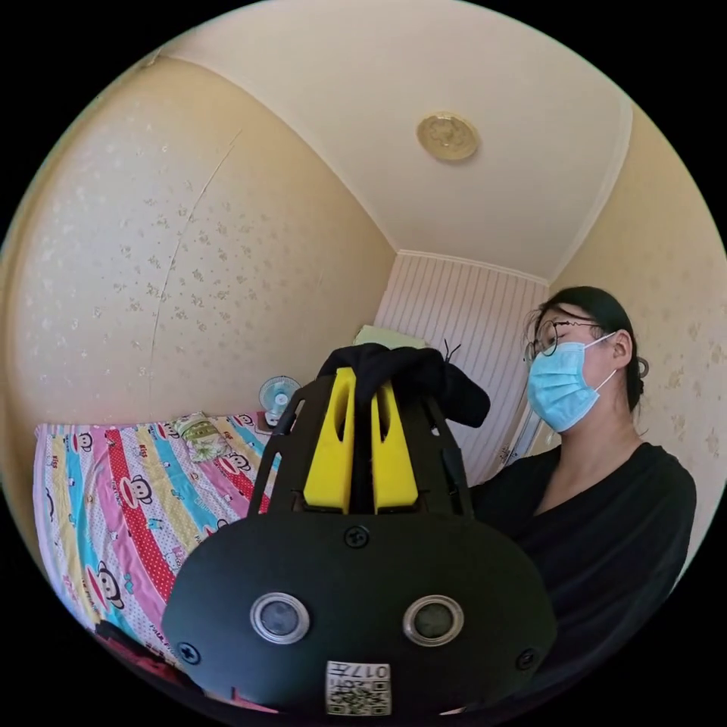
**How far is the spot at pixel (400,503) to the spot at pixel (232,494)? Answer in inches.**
46.5

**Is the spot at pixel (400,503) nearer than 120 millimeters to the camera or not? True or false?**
True

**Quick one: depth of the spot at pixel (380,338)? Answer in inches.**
87.0

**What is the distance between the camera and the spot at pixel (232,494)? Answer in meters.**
0.838

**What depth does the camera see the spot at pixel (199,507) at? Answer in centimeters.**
66.5

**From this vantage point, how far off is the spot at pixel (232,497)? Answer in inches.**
32.3

